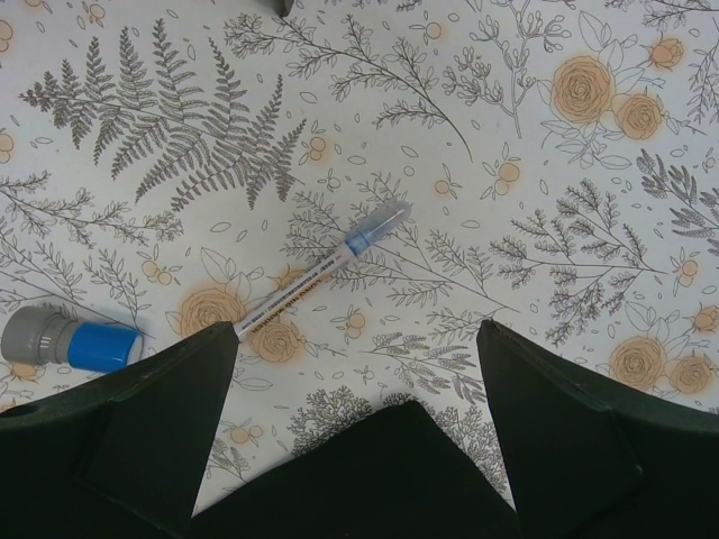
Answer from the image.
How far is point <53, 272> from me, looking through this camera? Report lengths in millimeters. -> about 260 mm
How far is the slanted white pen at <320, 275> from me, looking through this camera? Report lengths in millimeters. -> about 260 mm
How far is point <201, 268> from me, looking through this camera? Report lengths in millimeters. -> about 266 mm
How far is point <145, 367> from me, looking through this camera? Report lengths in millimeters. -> about 100 mm
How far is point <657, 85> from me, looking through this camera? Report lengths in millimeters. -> about 267 mm
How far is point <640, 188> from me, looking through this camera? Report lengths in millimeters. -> about 276 mm
